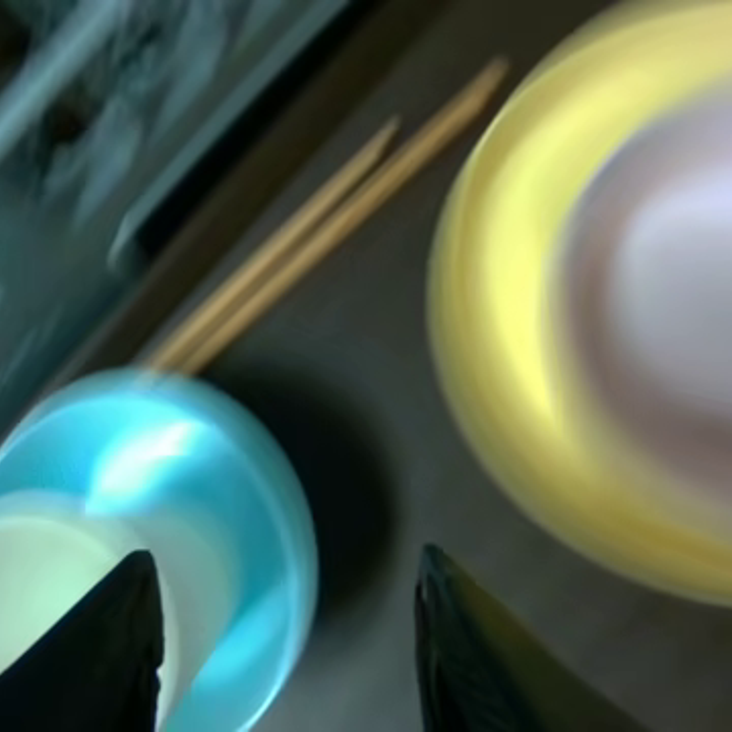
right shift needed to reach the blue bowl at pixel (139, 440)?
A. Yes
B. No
B. No
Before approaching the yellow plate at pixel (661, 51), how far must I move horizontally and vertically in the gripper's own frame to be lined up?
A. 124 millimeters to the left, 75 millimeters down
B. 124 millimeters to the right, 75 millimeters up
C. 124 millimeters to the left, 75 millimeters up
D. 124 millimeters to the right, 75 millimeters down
B. 124 millimeters to the right, 75 millimeters up
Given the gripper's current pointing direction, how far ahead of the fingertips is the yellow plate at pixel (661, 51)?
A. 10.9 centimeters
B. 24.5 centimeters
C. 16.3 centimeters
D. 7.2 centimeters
C. 16.3 centimeters
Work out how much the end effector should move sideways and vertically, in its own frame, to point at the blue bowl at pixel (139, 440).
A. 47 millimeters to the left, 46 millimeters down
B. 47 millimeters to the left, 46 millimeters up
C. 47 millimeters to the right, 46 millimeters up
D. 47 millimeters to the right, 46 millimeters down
A. 47 millimeters to the left, 46 millimeters down
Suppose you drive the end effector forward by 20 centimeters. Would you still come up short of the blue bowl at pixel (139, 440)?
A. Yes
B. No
B. No
